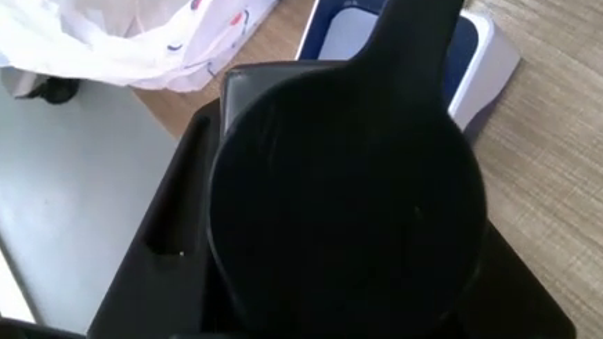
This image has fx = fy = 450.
true distance the surface at <569, 259> to the surface at <158, 20>: 36.3 centimetres
distance camera to the surface at <158, 20>: 40.6 centimetres
line length the surface at <585, 133> to the surface at <516, 85>: 4.1 centimetres
viewer distance to the surface at <522, 199>: 25.4 centimetres
depth at the surface at <585, 133>: 23.9 centimetres
sensor-to-surface at <513, 186> distance: 25.6 centimetres
